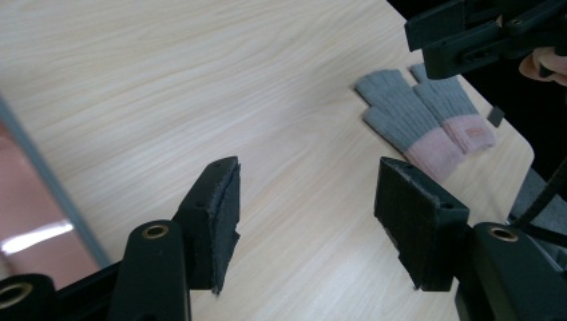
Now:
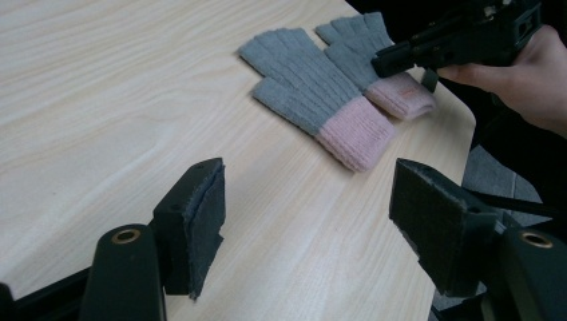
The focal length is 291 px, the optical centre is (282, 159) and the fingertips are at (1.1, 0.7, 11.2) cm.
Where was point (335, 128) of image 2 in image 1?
[419, 149]
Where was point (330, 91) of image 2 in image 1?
[417, 121]
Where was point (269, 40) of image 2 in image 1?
[375, 78]
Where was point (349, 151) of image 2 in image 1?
[428, 167]
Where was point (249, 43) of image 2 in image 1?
[362, 80]
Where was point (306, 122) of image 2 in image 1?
[399, 142]
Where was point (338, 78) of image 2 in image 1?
[423, 111]
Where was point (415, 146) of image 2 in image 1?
[475, 172]
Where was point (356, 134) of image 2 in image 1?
[434, 155]
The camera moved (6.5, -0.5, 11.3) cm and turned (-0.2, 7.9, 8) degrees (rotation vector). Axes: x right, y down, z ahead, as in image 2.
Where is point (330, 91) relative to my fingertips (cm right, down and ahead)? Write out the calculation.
Same point in image 1: (417, 121)
Lens distortion: small
Corrected for the turn = (417, 121) rotated by (0.2, -7.9, -8) degrees = (365, 107)
Parallax in x = 365 - 330 = 35 px
Pixels from centre = 365 - 282 = 83 px
Depth = (focal length * move right - pixels from centre * move ahead) / parallax = (291 * 6.5 - 83 * 11.3) / 35 = (1891.5 - 937.9) / 35 = 953.6 / 35 = 27.2 cm
Right of the camera = (x - centre x) * depth / focal length = (330 - 282) * 27.2 / 291 = 4.5 cm
Down from the camera = (y - centre y) * depth / focal length = (91 - 159) * 27.2 / 291 = -6.4 cm
Offset = (right, down, depth) - fingertips = (4.5, -6.4, 27.2) - (1.1, 0.7, 11.2) = (3.4, -7.1, 16.0) cm
Between the fingers? no
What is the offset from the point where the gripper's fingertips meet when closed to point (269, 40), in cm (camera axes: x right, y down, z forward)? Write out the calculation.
Same point in image 1: (375, 78)
Lens distortion: small
Corrected for the turn = (375, 78) rotated by (0.2, -7.9, -8) degrees = (321, 70)
Parallax in x = 321 - 269 = 52 px
Pixels from centre = 321 - 282 = 39 px
Depth = (focal length * move right - pixels from centre * move ahead) / parallax = (291 * 6.5 - 39 * 11.3) / 52 = (1891.5 - 440.7) / 52 = 1450.8 / 52 = 27.9 cm
Right of the camera = (x - centre x) * depth / focal length = (269 - 282) * 27.9 / 291 = -1.2 cm
Down from the camera = (y - centre y) * depth / focal length = (40 - 159) * 27.9 / 291 = -11.4 cm
Offset = (right, down, depth) - fingertips = (-1.2, -11.4, 27.9) - (1.1, 0.7, 11.2) = (-2.3, -12.1, 16.7) cm
Between the fingers? no
